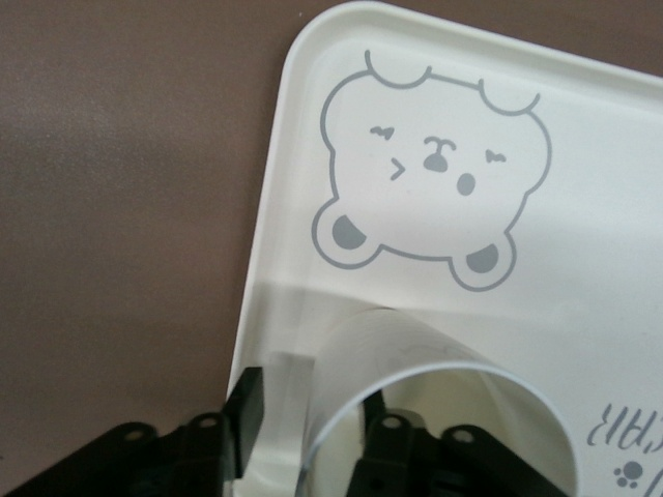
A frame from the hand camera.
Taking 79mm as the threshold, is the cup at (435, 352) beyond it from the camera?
yep
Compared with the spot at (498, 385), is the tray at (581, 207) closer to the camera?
nope
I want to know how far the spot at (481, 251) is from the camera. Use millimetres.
about 181mm
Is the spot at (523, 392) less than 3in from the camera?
nope
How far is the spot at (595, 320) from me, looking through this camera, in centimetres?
about 19.2cm
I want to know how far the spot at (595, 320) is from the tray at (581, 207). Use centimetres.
about 5.6cm
